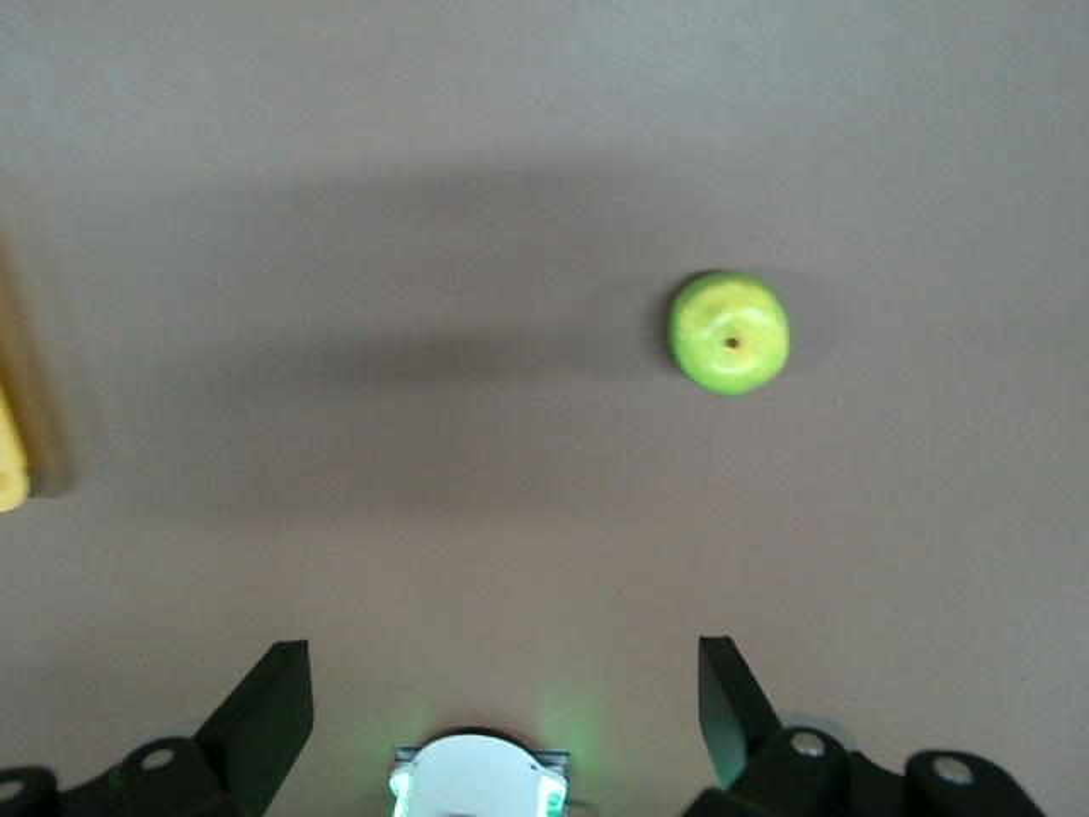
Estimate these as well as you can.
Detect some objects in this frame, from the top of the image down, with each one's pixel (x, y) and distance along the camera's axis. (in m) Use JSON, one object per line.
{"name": "green apple", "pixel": [730, 334], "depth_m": 0.427}
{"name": "yellow plastic object", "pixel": [14, 479], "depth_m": 0.542}

